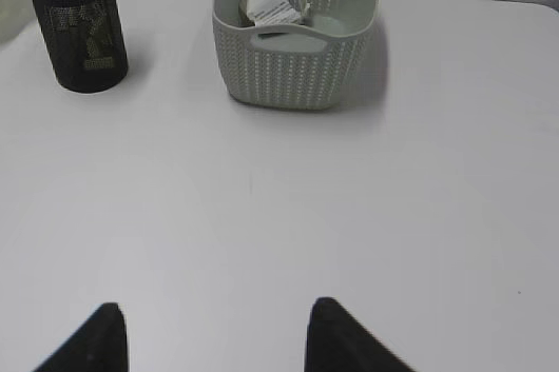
- Is the gripper pointing at the basket seen at column 278, row 65 tightly enough, meaning within 4 cm? Write 1 for yes and 0 for no.
- 0
- would 67 cm of forward travel leave the gripper short of the basket seen at column 278, row 65
Write 1 for yes and 0 for no.
- 0
